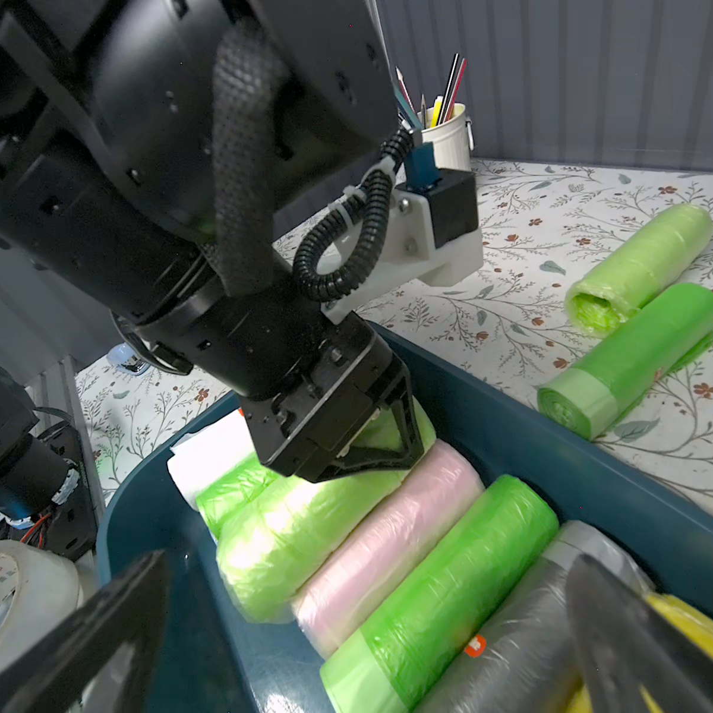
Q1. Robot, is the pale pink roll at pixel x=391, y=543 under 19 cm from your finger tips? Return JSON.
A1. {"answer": true}

